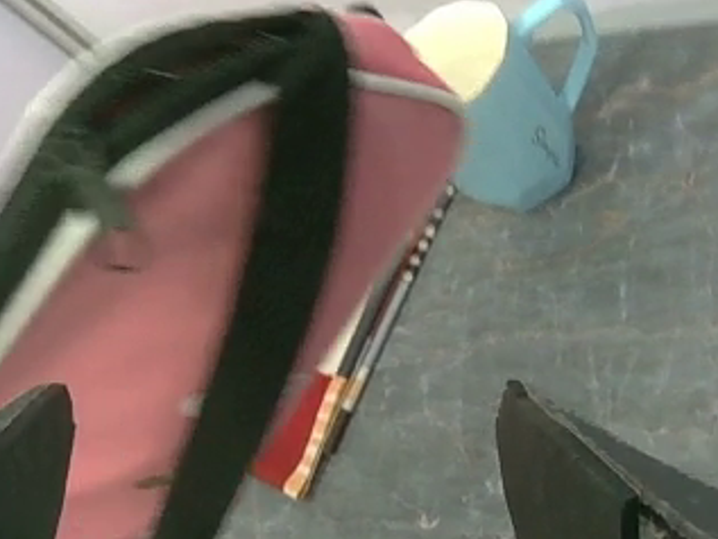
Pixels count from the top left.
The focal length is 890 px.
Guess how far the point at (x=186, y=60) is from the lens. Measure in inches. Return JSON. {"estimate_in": 6.1}
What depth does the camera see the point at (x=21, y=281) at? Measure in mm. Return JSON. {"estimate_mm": 164}
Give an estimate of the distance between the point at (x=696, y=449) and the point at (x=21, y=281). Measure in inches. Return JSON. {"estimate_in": 13.6}
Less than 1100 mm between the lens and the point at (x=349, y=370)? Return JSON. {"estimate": true}
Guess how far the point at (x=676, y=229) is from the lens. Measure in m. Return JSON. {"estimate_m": 0.482}
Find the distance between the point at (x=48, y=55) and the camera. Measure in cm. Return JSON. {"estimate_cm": 98.3}
